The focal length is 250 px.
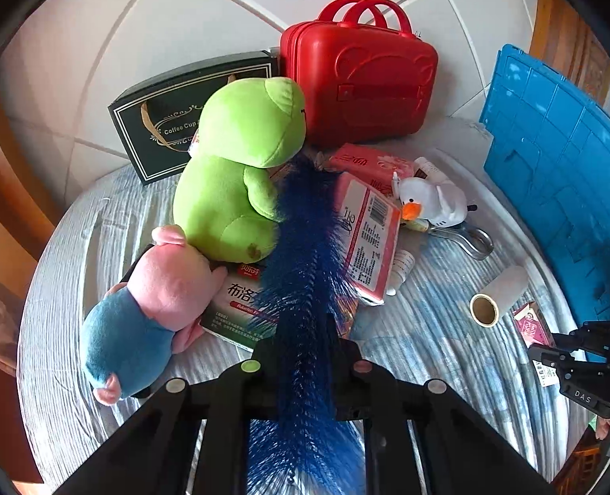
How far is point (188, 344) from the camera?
226 millimetres

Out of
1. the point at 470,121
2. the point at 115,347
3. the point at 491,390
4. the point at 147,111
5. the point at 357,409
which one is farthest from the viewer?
the point at 470,121

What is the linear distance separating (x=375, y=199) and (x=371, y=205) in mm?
11

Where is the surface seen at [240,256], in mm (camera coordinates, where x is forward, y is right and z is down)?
(245, -66, 9)

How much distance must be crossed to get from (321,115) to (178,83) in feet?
0.770

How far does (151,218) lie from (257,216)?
0.743 ft

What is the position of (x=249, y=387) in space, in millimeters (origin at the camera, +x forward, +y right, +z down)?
(71, -19, 47)

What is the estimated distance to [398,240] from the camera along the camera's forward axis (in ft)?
1.023

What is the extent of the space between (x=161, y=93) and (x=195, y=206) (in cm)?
23.1

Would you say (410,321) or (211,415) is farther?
(410,321)

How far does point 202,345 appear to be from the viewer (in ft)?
0.753

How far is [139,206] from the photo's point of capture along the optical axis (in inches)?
13.93

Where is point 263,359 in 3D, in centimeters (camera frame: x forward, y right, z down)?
(8.6, -1.6, 4.3)

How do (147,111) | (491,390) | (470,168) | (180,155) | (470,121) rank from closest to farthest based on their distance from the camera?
(491,390) < (147,111) < (180,155) < (470,168) < (470,121)

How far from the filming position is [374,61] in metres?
0.293

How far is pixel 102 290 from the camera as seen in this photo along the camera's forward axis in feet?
0.852

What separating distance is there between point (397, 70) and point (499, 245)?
343 mm

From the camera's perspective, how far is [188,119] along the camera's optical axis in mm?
326

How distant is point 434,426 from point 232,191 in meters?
0.227

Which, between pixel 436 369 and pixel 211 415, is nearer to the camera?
pixel 211 415

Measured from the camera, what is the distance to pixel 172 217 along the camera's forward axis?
13.27 inches

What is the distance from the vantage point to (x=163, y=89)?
267mm

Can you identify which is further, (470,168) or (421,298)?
(470,168)
